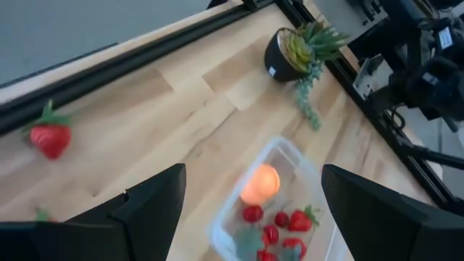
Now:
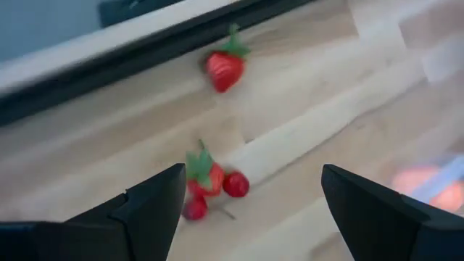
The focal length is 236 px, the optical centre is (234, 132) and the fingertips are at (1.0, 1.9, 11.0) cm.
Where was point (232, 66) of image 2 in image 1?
[54, 133]
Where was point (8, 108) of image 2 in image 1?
out of view
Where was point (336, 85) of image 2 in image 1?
[167, 128]
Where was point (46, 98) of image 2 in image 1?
out of view
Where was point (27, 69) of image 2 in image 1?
out of view
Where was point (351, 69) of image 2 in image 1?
[176, 114]
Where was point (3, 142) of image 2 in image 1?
out of view
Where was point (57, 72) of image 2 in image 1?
out of view
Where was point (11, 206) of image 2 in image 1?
out of view
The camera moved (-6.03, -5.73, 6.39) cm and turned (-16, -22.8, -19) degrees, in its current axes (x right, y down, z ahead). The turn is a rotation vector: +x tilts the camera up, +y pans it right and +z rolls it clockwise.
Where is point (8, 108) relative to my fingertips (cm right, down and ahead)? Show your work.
Same point in image 1: out of view, so can't triangulate
Depth by eye ~ 19.3 cm
Right of the camera ~ -18.7 cm
Down from the camera ~ -2.0 cm
Offset = (right, down, depth) - fingertips = (-18.7, -2.0, 19.3) - (1.0, 1.9, 11.0) = (-19.7, -3.9, 8.3) cm
Would the fingertips close on that exact spot? no
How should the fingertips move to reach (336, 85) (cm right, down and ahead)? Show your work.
Same point in image 1: (167, 128)
Lens distortion: small
Without the rotation = (167, 128) rotated by (16, 22.8, 19) degrees = (277, 55)
Disparity in x = 277 - 336 = -59 px
Pixels from centre = 277 - 234 = 43 px
Depth = (focal length * move right - pixels from centre * move ahead) / disparity = (236 * (-6.03) - 43 * 6.39) / (-59) = (-1423.08 - 274.77) / (-59) = -1697.85 / (-59) = 28.8 cm
Right of the camera ~ 12.6 cm
Down from the camera ~ -5.8 cm
Offset = (right, down, depth) - fingertips = (12.6, -5.8, 28.8) - (1.0, 1.9, 11.0) = (11.6, -7.7, 17.8) cm
Would the fingertips close on that exact spot? no
